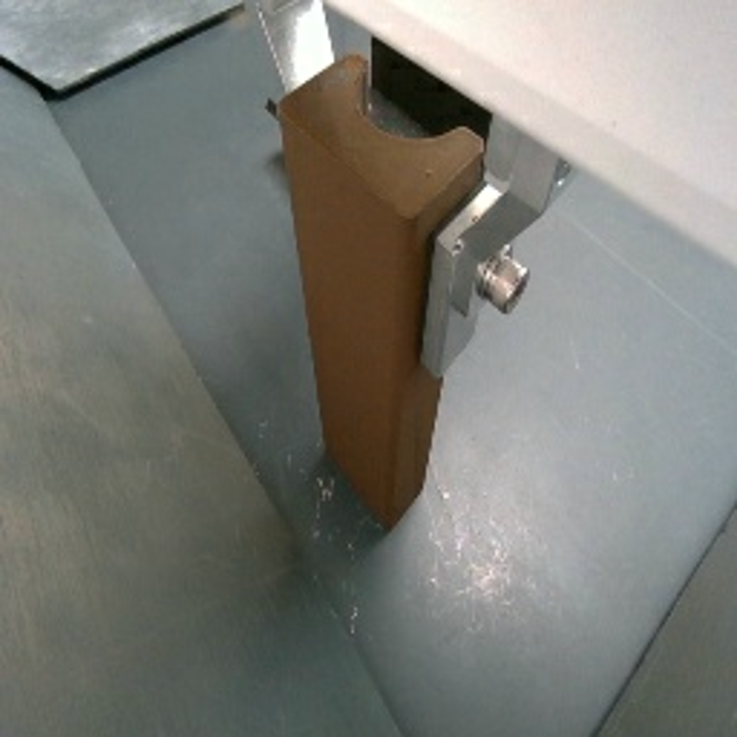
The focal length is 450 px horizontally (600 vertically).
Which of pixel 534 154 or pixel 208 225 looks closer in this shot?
pixel 534 154

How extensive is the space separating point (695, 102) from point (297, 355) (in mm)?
226

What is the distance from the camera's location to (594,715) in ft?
0.61

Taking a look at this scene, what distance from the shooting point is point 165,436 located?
20.4 centimetres

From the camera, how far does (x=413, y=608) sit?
205 mm

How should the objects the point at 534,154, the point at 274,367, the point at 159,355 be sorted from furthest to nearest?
the point at 274,367 > the point at 159,355 > the point at 534,154

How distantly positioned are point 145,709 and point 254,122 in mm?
329

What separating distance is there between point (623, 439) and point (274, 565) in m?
0.19

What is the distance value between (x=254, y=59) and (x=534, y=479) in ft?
1.19

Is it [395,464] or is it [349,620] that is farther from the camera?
[349,620]

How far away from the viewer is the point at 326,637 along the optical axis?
0.18 m

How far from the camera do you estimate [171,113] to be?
1.230 feet

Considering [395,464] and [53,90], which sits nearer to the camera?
[395,464]

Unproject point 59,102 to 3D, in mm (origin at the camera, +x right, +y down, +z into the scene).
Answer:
(-262, -174, 387)

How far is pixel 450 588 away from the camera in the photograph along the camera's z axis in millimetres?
209

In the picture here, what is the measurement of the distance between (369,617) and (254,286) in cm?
16.9

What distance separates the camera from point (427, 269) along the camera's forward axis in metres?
0.12

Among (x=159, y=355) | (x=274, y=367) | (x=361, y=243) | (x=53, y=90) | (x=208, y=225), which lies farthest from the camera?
(x=53, y=90)

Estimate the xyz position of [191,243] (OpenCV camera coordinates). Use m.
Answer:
(-0.116, -0.065, 0.309)

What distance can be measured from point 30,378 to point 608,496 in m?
0.27

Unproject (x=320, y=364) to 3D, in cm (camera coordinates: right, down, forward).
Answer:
(-1.5, -0.1, 17.9)

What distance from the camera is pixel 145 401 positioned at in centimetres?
21.1

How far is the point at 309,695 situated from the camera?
163 mm
